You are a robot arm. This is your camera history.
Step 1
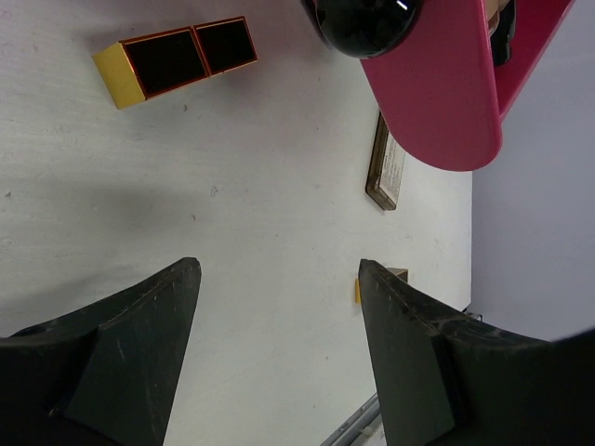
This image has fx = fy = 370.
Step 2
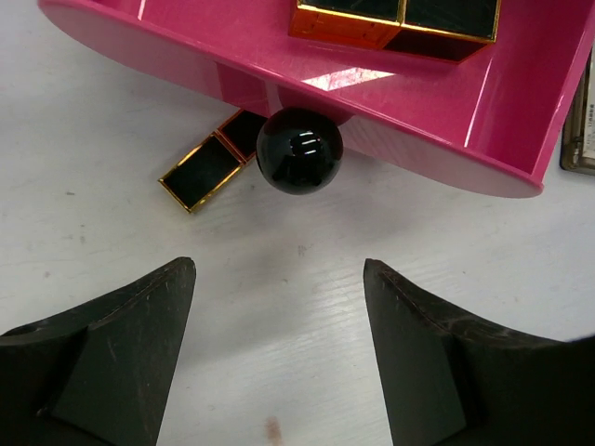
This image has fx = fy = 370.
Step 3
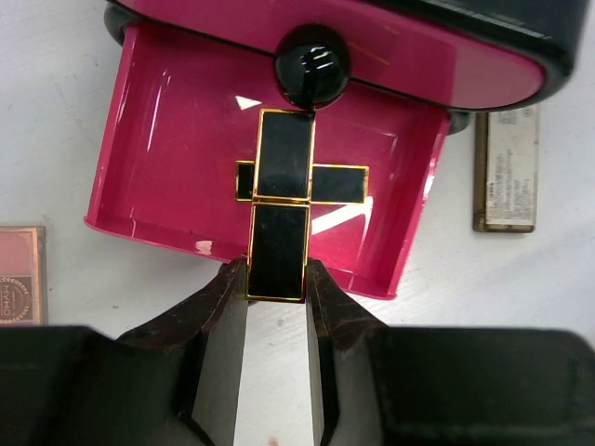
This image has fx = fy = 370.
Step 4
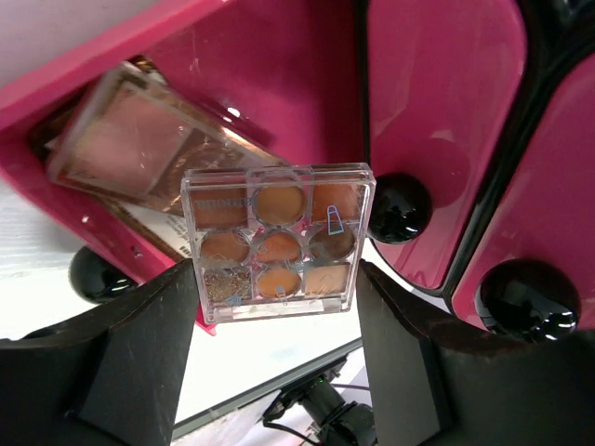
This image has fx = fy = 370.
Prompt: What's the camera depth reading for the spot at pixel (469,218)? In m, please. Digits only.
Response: 0.136

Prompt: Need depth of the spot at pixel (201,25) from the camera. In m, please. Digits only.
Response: 0.140

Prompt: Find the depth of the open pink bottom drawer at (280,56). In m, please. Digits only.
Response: 0.172

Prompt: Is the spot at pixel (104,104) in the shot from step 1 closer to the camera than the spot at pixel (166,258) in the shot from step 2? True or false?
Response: true

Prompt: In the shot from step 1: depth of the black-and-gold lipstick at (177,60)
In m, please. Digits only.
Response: 0.155

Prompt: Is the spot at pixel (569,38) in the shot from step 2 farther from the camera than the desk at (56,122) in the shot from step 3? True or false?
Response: false

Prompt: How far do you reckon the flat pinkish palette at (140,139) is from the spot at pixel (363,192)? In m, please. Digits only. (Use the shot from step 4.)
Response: 0.080

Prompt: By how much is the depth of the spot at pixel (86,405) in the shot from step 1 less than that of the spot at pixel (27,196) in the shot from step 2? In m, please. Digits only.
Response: 0.115

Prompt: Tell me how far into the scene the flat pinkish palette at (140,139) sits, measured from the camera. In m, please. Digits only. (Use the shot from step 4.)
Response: 0.129

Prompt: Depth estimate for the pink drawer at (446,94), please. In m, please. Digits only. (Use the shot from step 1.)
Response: 0.132

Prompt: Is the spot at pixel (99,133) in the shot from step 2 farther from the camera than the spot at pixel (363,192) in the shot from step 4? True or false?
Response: true

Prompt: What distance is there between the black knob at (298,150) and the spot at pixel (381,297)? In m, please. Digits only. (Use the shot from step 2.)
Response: 0.056

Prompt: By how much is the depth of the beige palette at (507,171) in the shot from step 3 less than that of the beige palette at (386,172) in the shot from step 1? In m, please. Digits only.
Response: 0.050

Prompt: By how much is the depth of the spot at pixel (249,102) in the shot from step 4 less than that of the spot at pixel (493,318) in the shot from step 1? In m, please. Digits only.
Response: 0.588

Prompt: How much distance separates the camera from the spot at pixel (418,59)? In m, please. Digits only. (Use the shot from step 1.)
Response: 0.127

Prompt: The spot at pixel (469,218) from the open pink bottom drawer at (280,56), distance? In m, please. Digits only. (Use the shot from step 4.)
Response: 0.112

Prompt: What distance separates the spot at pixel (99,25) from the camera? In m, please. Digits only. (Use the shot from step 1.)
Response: 0.150

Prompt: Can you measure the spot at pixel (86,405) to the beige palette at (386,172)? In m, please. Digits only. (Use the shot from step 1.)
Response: 0.327

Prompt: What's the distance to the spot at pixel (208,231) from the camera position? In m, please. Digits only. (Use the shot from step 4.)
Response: 0.123

